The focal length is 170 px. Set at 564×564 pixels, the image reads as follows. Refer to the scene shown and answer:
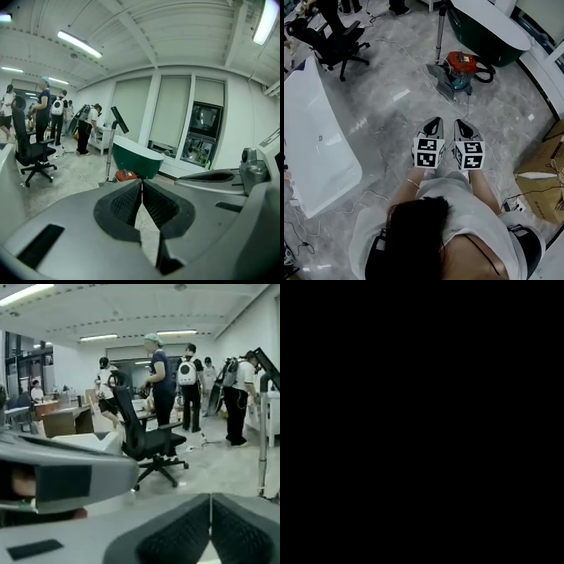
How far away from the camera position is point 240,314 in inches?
120.86

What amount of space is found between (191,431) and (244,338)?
2.58 m

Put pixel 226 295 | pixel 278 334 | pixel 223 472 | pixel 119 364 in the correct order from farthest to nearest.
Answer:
pixel 119 364 > pixel 226 295 > pixel 278 334 > pixel 223 472

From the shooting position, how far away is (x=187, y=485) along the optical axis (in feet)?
5.16

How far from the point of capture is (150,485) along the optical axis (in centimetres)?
173.0

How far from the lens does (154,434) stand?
1763mm

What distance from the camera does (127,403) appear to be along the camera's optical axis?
1.71 m

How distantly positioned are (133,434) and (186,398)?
5.549ft

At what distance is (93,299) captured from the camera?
3205 mm

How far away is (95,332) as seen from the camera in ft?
16.16

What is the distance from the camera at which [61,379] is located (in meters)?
6.04

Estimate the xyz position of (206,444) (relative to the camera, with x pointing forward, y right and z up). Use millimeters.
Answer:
(2425, 988, -341)

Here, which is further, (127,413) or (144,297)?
(144,297)

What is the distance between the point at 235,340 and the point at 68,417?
13.796 feet

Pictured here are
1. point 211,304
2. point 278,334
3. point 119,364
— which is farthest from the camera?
point 119,364

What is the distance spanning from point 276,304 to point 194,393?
7.669 ft

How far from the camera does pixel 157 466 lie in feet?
5.92

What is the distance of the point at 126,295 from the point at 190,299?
55.74 inches

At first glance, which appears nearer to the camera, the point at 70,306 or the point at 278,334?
the point at 278,334

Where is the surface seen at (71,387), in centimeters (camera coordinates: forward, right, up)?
(604.2, -240.8, 119.7)

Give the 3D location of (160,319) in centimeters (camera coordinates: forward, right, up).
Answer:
(431.4, 40.3, 293.0)

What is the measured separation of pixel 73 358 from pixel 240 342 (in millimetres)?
5316

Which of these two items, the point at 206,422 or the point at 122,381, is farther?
the point at 206,422
